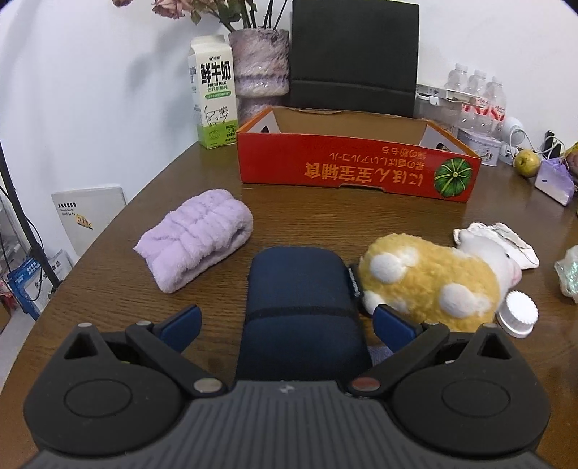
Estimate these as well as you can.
lens-to-point at (87, 270) distance = 22 cm
range to the point at (511, 218) = 30 cm
viewer distance to the point at (233, 98) = 46 cm
the point at (61, 206)/the point at (153, 339) closer to camera = The point at (153, 339)
